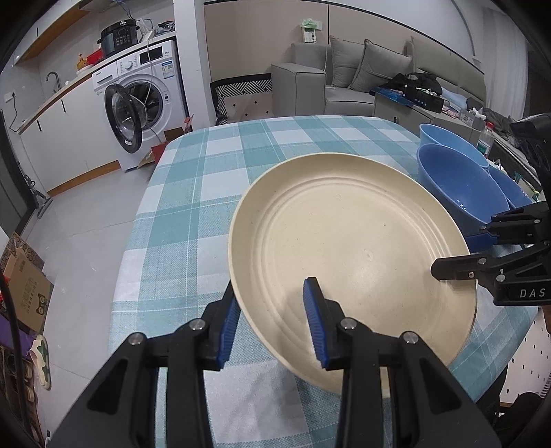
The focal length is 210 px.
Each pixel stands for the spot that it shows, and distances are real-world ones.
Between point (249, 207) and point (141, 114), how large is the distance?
1.254 m

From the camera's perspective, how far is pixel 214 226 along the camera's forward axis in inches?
10.27

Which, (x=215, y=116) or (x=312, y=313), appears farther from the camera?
(x=215, y=116)

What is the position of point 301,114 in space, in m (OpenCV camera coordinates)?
(0.159, -0.664, 1.097)

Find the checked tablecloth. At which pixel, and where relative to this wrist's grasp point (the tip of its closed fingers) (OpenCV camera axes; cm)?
(193, 193), offset (-12.6, -9.1, 18.1)

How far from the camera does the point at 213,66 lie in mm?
1335

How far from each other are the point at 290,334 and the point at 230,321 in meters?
0.043

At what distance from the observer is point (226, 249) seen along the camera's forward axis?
0.235m

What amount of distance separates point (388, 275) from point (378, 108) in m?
1.094

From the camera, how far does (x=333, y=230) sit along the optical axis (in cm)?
15.9

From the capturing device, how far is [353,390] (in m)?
0.044

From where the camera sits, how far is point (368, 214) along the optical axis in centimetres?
17.0

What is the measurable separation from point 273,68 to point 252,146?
57.03 inches

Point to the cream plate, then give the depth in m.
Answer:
[351, 248], 0.154 m

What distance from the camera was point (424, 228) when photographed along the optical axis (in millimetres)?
161

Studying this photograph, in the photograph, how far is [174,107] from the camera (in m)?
1.078

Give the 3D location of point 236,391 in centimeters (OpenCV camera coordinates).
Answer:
(-3.1, 13.3, 13.5)

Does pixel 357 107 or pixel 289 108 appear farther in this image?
pixel 289 108

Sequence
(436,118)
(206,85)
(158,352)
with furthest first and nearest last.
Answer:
(206,85) → (436,118) → (158,352)
